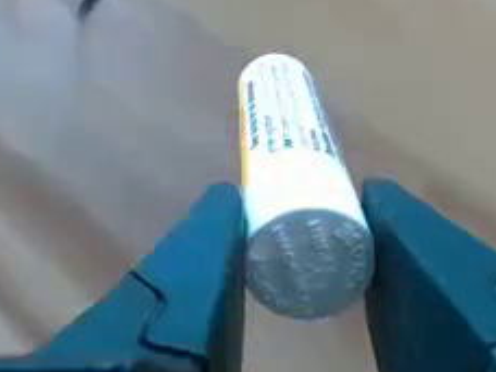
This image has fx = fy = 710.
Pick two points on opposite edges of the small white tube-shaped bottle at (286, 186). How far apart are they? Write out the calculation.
True size ≈ 1.6 cm
Edge pixels: (242, 190), (353, 182)
Size in pixels = sqrt((353 - 242)^2 + (190 - 182)^2) = 111 px
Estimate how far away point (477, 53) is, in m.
0.290
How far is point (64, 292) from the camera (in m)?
0.460
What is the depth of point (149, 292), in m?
0.069
